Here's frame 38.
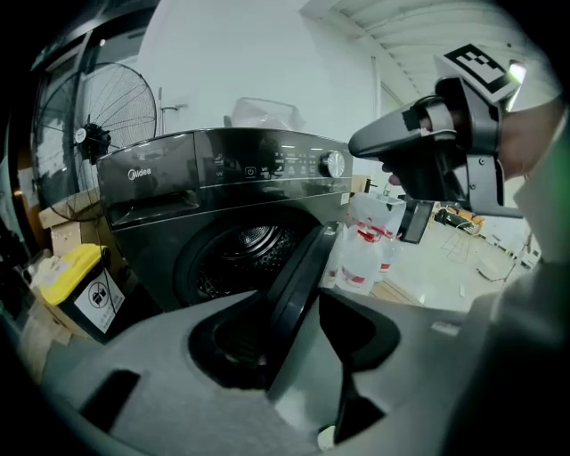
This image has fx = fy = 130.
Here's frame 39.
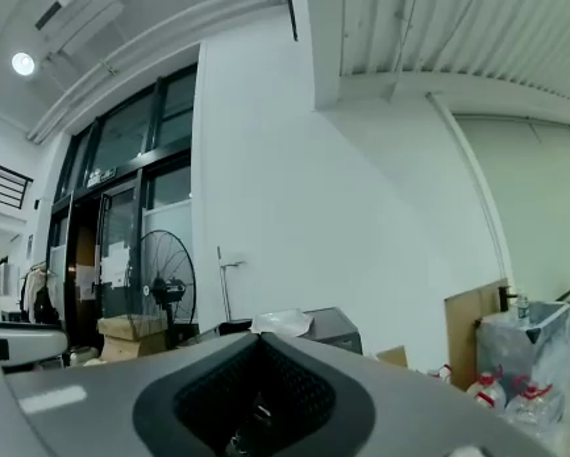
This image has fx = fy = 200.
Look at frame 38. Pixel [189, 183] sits 0.182 m from the camera.
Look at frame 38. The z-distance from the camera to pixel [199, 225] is 0.213 m.
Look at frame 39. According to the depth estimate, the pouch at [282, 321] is 0.571 m from the camera.
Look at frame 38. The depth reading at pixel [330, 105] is 0.933 m.
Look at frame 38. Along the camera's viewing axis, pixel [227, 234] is 0.248 m out.
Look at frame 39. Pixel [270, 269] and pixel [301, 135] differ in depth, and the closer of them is pixel [270, 269].
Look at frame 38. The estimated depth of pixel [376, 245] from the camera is 0.733 m.
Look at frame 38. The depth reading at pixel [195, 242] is 0.222 m.
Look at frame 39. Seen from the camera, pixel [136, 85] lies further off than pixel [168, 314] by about 1.362 m.
